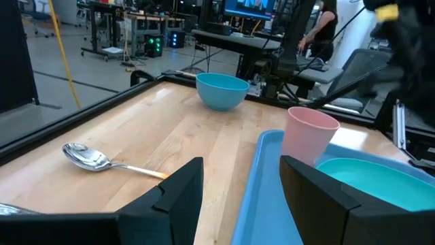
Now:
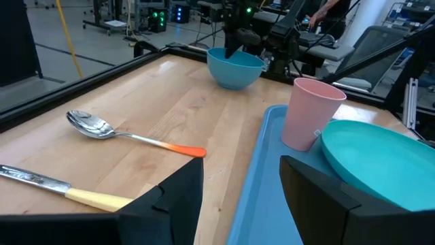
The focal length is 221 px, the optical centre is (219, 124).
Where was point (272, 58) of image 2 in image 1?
[265, 84]
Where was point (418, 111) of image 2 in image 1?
[407, 130]
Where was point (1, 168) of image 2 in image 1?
out of view
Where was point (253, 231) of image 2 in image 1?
out of view
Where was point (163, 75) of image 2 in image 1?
[159, 103]
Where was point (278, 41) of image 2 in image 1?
[268, 66]
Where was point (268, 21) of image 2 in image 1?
[257, 47]
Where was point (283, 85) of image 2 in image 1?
[275, 109]
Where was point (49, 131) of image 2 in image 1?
[46, 165]
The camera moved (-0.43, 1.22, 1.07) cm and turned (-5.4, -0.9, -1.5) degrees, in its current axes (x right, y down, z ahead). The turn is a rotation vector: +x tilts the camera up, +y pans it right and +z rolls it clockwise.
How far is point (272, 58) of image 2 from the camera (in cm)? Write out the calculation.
In image 1: (265, 84)
Lens distortion: small
Corrected for the turn = (265, 84) rotated by (5.4, 0.9, 1.5) degrees = (271, 63)
Disparity in y = 63 − 58 = 5 px, too small to triangulate
Depth ≈ 71.1 cm
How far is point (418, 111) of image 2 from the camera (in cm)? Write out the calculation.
In image 1: (407, 130)
Lens distortion: small
Corrected for the turn = (407, 130) rotated by (5.4, 0.9, 1.5) degrees = (413, 114)
Disparity in x = 413 − 418 = -5 px, too small to triangulate
Depth ≈ 68.1 cm
